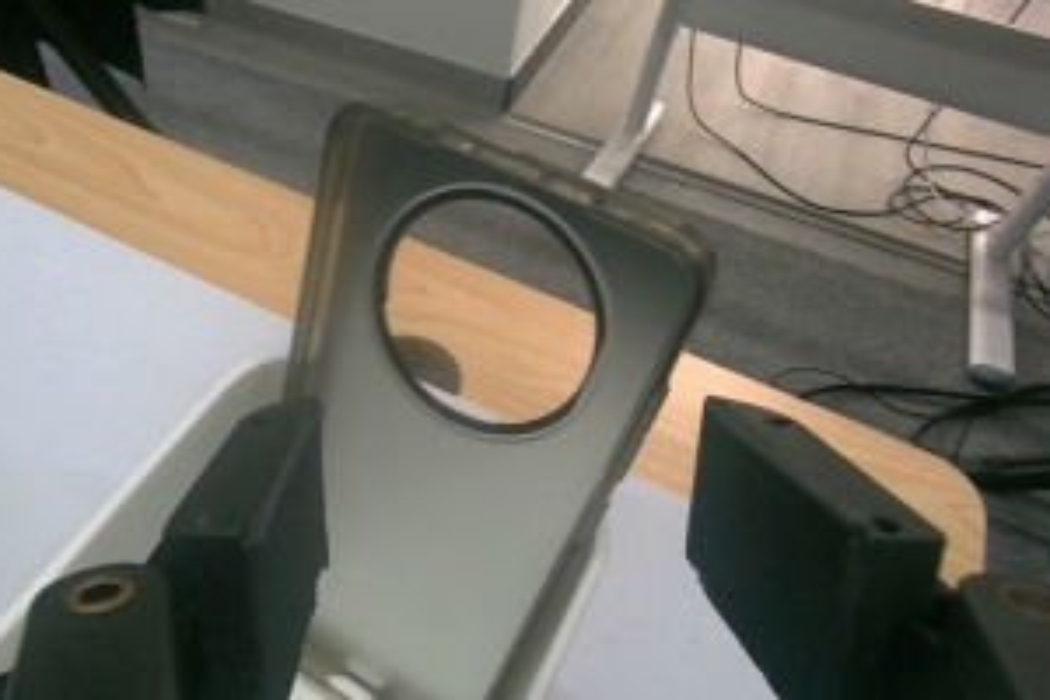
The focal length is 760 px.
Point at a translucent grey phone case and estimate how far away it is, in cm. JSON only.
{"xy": [463, 498], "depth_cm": 17.9}
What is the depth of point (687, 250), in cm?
13.3
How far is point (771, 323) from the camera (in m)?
1.362
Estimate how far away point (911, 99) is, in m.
1.921
